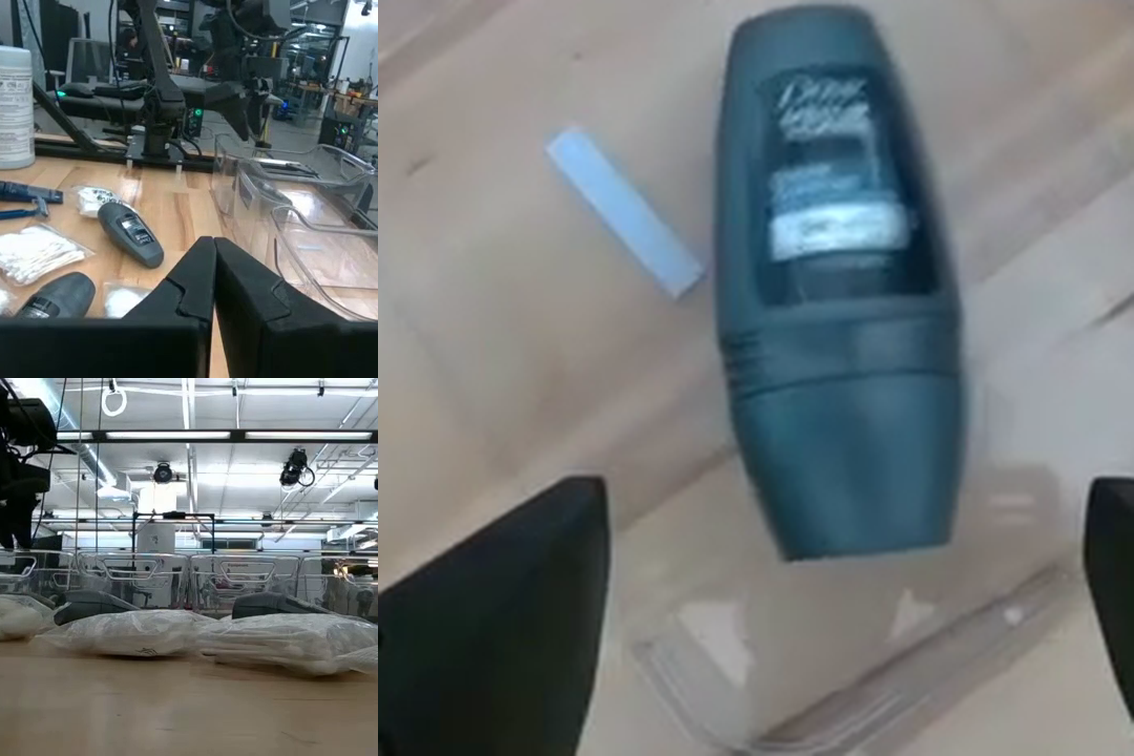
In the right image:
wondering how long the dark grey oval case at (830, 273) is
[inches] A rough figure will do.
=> ~4 inches
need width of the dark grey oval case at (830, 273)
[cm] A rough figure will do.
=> ~4 centimeters
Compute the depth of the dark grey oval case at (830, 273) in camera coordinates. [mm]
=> ~186 millimeters
